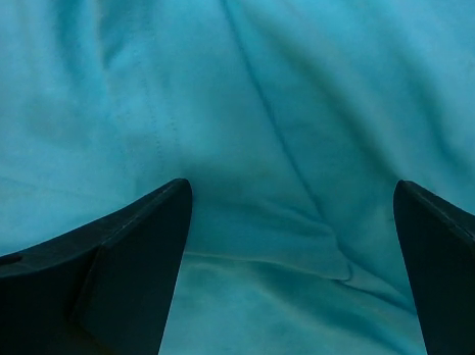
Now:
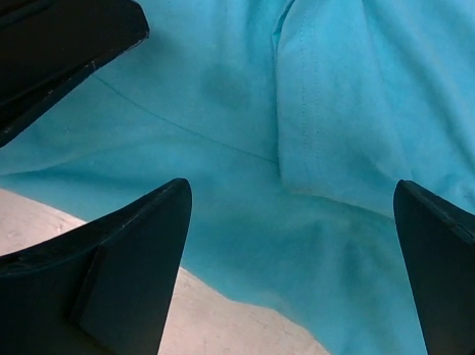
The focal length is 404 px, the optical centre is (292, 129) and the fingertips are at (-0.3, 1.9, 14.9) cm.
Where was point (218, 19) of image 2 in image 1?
[23, 37]
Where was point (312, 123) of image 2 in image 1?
[171, 155]
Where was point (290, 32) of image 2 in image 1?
[113, 42]
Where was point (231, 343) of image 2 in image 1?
out of view
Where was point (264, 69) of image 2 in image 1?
[100, 93]
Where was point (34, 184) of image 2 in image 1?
out of view
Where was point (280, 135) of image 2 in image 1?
[132, 174]
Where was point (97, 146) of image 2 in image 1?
out of view
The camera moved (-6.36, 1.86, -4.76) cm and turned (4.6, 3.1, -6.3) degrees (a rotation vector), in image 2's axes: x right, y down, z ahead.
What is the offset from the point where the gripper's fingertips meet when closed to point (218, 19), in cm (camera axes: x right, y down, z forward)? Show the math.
In image 1: (23, 37)
Lens distortion: small
Corrected for the turn = (23, 37) rotated by (-4.6, -3.1, 6.3) degrees = (6, 37)
Parallax in x = 6 - 218 = -212 px
Pixels from centre = 6 - 292 = -286 px
Depth = (focal length · move right - pixels from centre · move ahead) / parallax = (404 · (-6.36) - (-286) · (-4.76)) / (-212) = (-2569.44 - 1361.36) / (-212) = -3930.8 / (-212) = 18.5 cm
Right of the camera = (x - centre x) · depth / focal length = (218 - 292) · 18.5 / 404 = -3.4 cm
Down from the camera = (y - centre y) · depth / focal length = (19 - 129) · 18.5 / 404 = -5.0 cm
From the fingertips = (right, down, depth) - fingertips = (-3.4, -5.0, 18.5) - (-0.3, 1.9, 14.9) = (-3.1, -6.9, 3.6) cm
Would closing now pinch that exact spot? no
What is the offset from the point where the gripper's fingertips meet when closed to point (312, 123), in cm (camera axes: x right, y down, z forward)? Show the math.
In image 1: (171, 155)
Lens distortion: small
Corrected for the turn = (171, 155) rotated by (-4.6, -3.1, 6.3) degrees = (142, 173)
Parallax in x = 142 - 312 = -170 px
Pixels from centre = 142 - 292 = -150 px
Depth = (focal length · move right - pixels from centre · move ahead) / parallax = (404 · (-6.36) - (-150) · (-4.76)) / (-170) = (-2569.44 - 714) / (-170) = -3283.44 / (-170) = 19.3 cm
Right of the camera = (x - centre x) · depth / focal length = (312 - 292) · 19.3 / 404 = 1.0 cm
Down from the camera = (y - centre y) · depth / focal length = (123 - 129) · 19.3 / 404 = -0.3 cm
From the fingertips = (right, down, depth) - fingertips = (1.0, -0.3, 19.3) - (-0.3, 1.9, 14.9) = (1.3, -2.2, 4.4) cm
Would closing now pinch that exact spot? no
